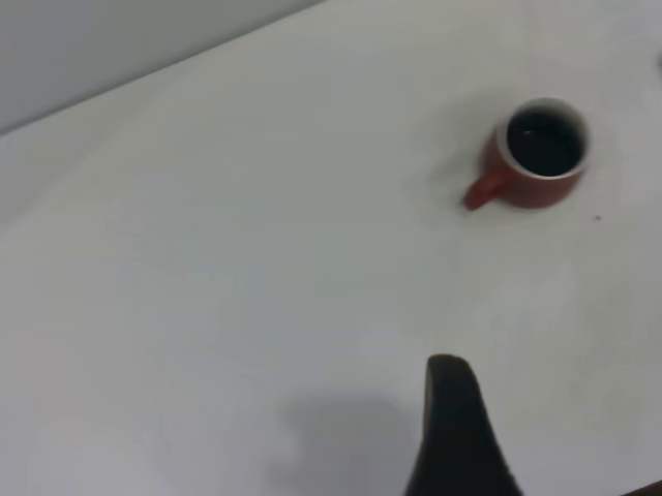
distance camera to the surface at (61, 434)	65.6cm
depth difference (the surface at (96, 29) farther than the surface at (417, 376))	53.0cm
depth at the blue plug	no blue plug visible
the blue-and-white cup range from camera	no blue-and-white cup in this image
